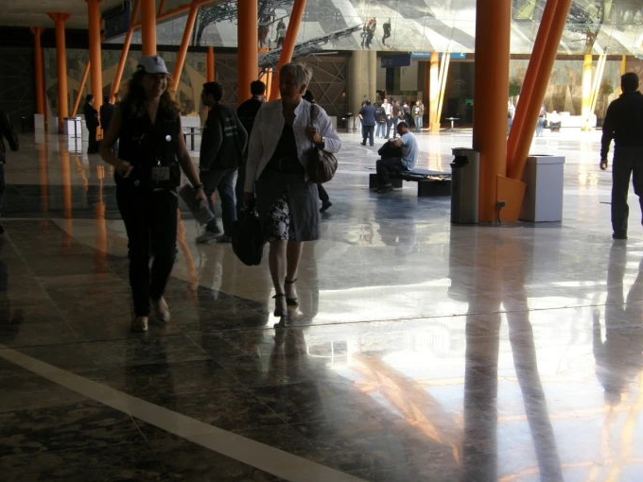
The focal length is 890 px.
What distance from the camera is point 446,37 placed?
39.1 m

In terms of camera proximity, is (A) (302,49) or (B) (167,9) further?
(A) (302,49)

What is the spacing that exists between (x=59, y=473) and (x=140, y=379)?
1.22 meters

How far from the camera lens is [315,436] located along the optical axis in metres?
3.87

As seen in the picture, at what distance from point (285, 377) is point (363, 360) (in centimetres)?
53

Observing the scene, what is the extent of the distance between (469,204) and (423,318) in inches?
199

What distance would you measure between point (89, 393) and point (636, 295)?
4.31m

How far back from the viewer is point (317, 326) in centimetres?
580

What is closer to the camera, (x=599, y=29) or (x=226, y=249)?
(x=226, y=249)

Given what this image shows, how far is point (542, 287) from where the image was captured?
23.2ft

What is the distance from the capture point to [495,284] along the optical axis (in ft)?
23.6

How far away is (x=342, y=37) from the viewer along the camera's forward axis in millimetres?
36533

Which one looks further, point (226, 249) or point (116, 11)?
point (116, 11)

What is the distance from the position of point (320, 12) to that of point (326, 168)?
30974 millimetres

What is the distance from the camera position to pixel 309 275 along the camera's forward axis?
7503mm

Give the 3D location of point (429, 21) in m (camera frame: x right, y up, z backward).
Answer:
(4.62, 9.37, -38.05)

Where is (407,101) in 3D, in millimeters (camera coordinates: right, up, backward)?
(5154, 8400, -53736)

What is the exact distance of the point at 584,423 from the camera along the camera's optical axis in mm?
4047

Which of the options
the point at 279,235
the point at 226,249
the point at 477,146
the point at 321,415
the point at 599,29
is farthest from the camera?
the point at 599,29

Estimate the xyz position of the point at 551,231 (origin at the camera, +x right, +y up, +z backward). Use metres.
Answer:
(2.66, 0.11, -10.31)

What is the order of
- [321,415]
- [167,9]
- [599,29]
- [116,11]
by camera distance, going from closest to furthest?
[321,415] → [167,9] → [116,11] → [599,29]

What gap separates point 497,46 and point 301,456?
7.93m

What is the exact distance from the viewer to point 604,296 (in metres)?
6.78
